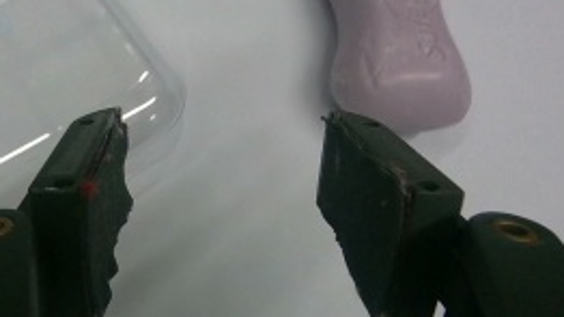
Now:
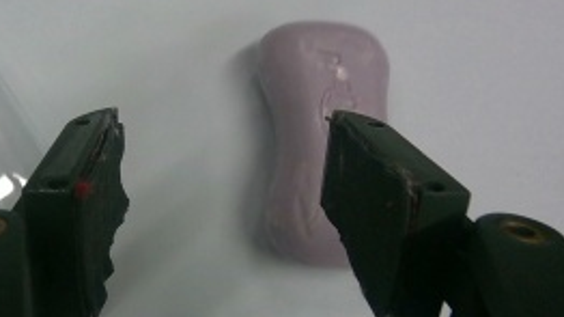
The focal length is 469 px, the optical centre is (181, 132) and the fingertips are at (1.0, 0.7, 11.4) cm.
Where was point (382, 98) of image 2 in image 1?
out of view
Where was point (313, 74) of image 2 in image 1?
out of view
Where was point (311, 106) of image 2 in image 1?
out of view
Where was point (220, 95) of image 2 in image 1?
out of view
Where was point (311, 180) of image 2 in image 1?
[376, 41]
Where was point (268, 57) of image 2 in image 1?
out of view
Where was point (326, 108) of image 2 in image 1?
out of view
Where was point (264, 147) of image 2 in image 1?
[327, 32]
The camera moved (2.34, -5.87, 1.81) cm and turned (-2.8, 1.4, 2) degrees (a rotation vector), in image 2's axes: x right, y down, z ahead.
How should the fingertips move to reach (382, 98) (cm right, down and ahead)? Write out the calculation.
In image 1: out of view, so can't triangulate
Depth ≈ 16.8 cm
Right of the camera = (x − centre x) × depth / focal length = (382 − 181) × 16.8 / 469 = 7.2 cm
Down from the camera = (y − centre y) × depth / focal length = (98 − 132) × 16.8 / 469 = -1.2 cm
From the fingertips = (right, down, depth) − fingertips = (7.2, -1.2, 16.8) − (1.0, 0.7, 11.4) = (6.2, -1.9, 5.4) cm
Between the fingers? no
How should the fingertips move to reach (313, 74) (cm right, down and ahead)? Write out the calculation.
In image 1: out of view, so can't triangulate
Depth ≈ 16.4 cm
Right of the camera = (x − centre x) × depth / focal length = (313 − 181) × 16.4 / 469 = 4.6 cm
Down from the camera = (y − centre y) × depth / focal length = (74 − 132) × 16.4 / 469 = -2.0 cm
From the fingertips = (right, down, depth) − fingertips = (4.6, -2.0, 16.4) − (1.0, 0.7, 11.4) = (3.6, -2.7, 5.0) cm
Between the fingers? no
